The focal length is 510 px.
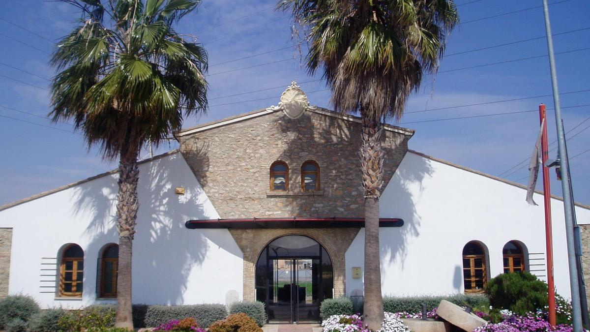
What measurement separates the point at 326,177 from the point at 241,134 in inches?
122

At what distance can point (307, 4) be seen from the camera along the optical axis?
1433 cm

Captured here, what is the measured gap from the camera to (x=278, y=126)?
1648 cm

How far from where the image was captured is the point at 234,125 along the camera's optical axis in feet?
54.4

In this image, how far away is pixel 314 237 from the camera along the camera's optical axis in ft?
52.2

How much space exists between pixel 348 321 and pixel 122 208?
22.2ft

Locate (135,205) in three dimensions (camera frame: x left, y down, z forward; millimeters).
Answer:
(4346, 1071, 13812)

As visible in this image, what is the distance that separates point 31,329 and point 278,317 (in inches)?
282

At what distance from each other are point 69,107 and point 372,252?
8.92m

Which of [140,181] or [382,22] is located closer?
[382,22]

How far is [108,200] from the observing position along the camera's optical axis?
52.9 feet

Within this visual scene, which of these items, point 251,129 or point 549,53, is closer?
point 549,53

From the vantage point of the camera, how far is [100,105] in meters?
12.6

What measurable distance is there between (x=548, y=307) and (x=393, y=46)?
294 inches

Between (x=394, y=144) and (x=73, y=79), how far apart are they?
9695 millimetres

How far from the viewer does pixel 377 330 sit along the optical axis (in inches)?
496

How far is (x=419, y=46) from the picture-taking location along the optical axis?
518 inches

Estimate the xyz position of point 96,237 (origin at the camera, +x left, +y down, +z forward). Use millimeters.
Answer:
(6263, 2245, 15969)

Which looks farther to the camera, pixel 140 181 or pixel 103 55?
pixel 140 181

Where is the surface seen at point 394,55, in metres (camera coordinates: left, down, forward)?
(-2.51, -2.79, 12.87)

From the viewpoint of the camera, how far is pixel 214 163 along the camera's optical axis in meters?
16.4
